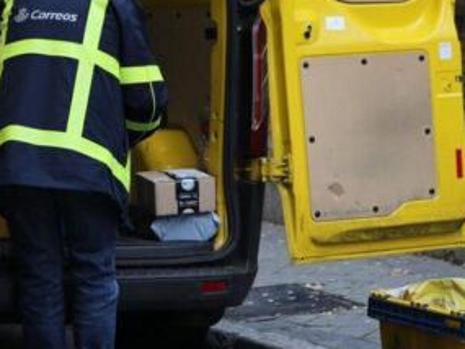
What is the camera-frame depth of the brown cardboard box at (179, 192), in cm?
766.8
